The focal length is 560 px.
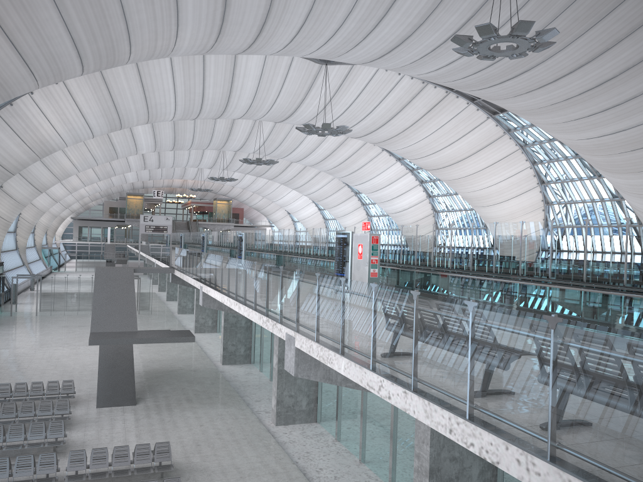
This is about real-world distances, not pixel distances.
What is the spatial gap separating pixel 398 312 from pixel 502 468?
2055mm

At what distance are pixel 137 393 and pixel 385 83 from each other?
29350 millimetres

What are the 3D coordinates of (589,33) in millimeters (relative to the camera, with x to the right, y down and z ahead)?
(13431, -10383, 27860)

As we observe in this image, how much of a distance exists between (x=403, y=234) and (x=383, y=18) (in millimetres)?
12952

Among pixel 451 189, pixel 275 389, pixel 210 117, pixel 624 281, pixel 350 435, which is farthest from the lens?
pixel 451 189

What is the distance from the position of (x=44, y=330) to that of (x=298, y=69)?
25.0 metres

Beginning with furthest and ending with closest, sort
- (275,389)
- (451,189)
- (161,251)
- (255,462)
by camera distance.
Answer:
(451,189)
(161,251)
(275,389)
(255,462)

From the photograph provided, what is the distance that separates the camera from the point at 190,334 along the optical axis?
2076 centimetres

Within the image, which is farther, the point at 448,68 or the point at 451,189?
the point at 451,189

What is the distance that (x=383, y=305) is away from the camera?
255 inches

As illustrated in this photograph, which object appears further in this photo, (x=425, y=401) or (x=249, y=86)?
(x=249, y=86)

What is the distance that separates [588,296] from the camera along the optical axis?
9.57m

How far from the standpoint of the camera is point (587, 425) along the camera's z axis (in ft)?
12.2

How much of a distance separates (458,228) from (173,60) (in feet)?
90.2

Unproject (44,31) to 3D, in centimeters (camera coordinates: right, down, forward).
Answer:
(-1044, -793, 2101)

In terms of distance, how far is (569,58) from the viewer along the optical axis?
96.7 ft

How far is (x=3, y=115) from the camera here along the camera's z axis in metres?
34.7

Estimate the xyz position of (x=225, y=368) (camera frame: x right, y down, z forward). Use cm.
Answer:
(-490, 651, 2851)

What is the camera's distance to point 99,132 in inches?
1644

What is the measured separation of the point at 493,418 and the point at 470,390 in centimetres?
36

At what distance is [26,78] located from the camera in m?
23.2

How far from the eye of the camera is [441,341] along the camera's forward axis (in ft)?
17.6

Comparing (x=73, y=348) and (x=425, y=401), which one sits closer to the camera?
(x=425, y=401)
